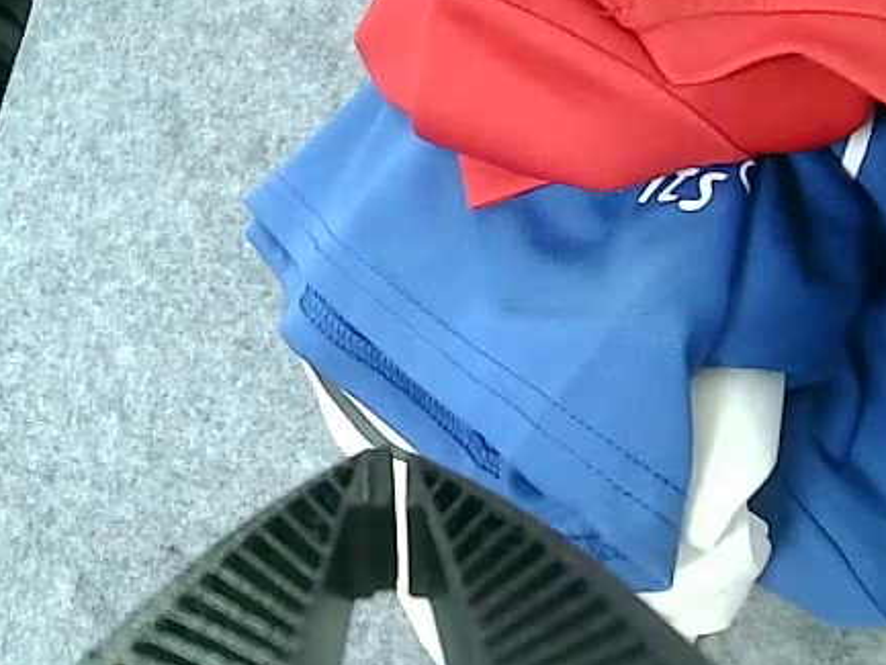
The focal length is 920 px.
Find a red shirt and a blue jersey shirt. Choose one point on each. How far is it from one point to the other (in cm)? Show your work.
Red shirt: pixel (641, 3), depth ≈ 20.2 cm
Blue jersey shirt: pixel (530, 334), depth ≈ 22.7 cm
Gap in the image plane ≈ 7.6 cm
Depth gap = 22.7 - 20.2 = 2.5 cm
Distance = sqrt(gap in the image plane^2 + depth gap^2) = sqrt(7.6^2 + 2.5^2) = 8.0 cm
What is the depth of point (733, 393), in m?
0.21
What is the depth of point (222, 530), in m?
0.34
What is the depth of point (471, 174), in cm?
26.2
